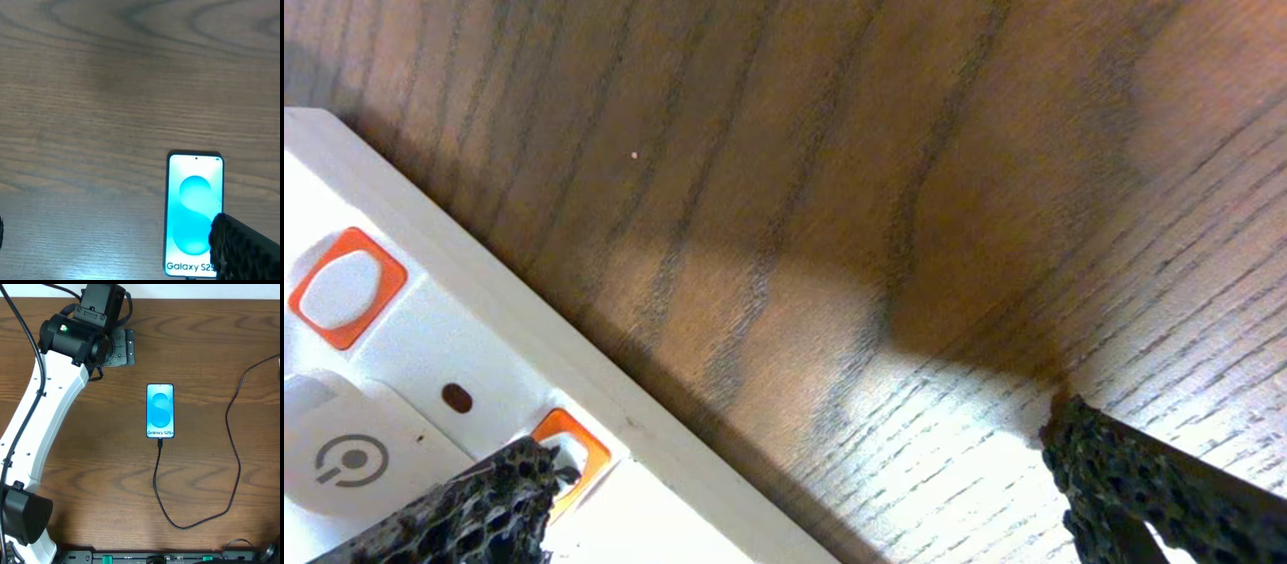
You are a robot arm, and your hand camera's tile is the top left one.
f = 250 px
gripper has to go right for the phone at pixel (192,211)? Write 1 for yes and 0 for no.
1
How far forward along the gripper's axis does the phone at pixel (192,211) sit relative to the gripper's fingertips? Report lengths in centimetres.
18.2 cm.
